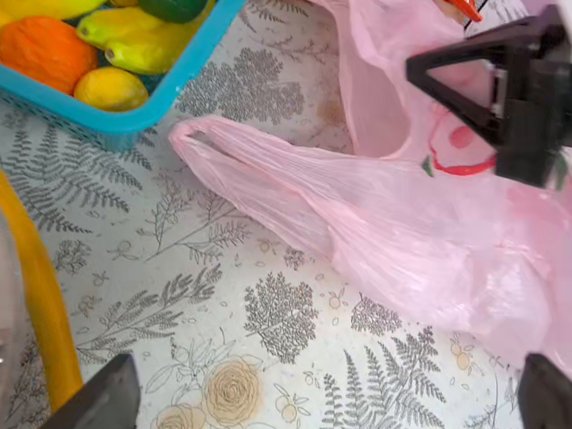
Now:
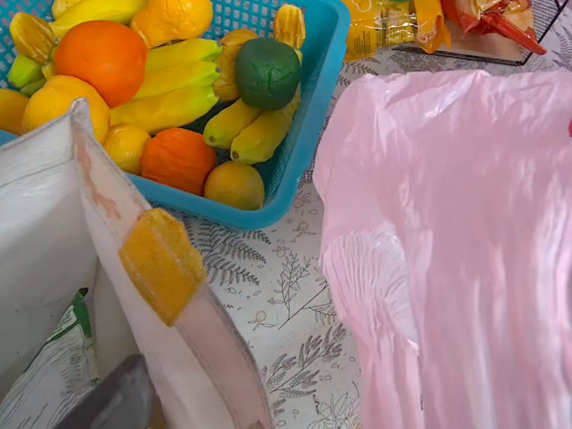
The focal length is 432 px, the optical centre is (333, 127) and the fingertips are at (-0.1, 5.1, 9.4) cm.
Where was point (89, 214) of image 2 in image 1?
out of view
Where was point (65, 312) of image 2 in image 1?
out of view
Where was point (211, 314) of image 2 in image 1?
out of view
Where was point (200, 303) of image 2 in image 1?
out of view
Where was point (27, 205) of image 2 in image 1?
out of view
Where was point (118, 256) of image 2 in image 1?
out of view
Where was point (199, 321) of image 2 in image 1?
out of view
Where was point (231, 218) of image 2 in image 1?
[94, 120]
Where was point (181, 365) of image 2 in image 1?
out of view
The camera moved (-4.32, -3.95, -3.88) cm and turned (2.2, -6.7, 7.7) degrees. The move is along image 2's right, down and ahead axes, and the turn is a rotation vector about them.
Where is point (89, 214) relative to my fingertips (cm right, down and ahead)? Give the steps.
Match in image 1: out of view, so can't triangulate
Depth ≈ 21.4 cm
Right of the camera ≈ -12.0 cm
Down from the camera ≈ 4.0 cm
Offset = (right, down, depth) − fingertips = (-12.0, 4.0, 21.4) − (-0.1, 5.1, 9.4) = (-11.9, -1.1, 12.0) cm
Between the fingers? no
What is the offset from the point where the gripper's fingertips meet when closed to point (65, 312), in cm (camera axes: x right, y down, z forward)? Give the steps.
Match in image 1: out of view, so can't triangulate
Depth ≈ 25.5 cm
Right of the camera ≈ -15.8 cm
Down from the camera ≈ 10.2 cm
Offset = (right, down, depth) − fingertips = (-15.8, 10.2, 25.5) − (-0.1, 5.1, 9.4) = (-15.7, 5.1, 16.1) cm
Between the fingers? no
